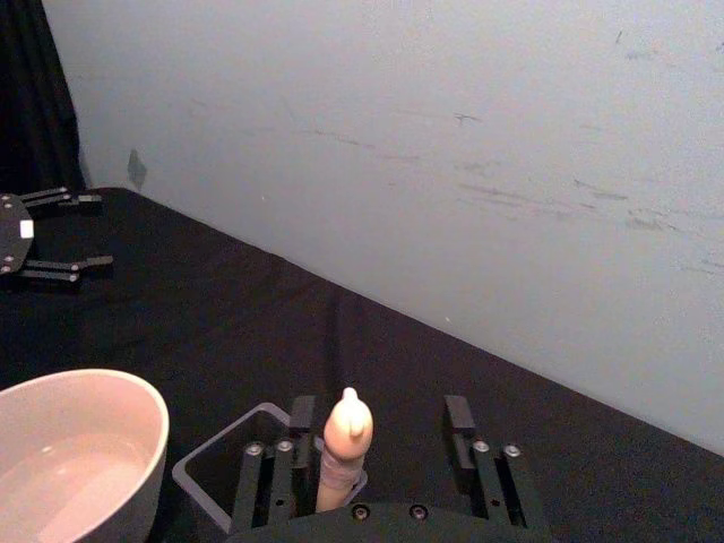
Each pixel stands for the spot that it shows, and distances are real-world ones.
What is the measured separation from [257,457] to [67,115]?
3.184 ft

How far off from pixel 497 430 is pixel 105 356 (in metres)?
0.367

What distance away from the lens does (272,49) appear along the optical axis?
0.501m

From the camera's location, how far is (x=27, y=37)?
0.786 meters

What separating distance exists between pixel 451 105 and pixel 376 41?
99 mm

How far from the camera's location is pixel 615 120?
1.059 ft

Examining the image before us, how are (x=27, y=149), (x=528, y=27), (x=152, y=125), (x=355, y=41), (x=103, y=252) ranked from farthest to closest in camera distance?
1. (x=27, y=149)
2. (x=152, y=125)
3. (x=103, y=252)
4. (x=355, y=41)
5. (x=528, y=27)

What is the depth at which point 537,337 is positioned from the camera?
0.426 m

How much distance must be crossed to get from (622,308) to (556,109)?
6.77 inches

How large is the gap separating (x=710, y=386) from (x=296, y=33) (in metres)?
0.502

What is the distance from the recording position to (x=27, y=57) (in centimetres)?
79.3

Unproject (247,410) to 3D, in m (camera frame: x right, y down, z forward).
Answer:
(-0.095, 0.118, 0.378)

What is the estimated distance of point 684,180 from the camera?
1.020 feet

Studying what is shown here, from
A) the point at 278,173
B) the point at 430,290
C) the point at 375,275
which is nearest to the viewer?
the point at 430,290

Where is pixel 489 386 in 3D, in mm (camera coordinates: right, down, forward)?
(121, 106, 412)

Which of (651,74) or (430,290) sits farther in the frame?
(430,290)

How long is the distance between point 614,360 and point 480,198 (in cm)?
18.5

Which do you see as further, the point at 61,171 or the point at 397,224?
the point at 61,171

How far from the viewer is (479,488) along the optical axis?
4.98 inches

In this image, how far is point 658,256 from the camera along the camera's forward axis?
33.8 cm

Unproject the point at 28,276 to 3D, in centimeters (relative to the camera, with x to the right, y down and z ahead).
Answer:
(-24.5, 0.3, 32.8)

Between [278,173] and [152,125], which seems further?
[152,125]

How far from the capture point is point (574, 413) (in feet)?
1.267
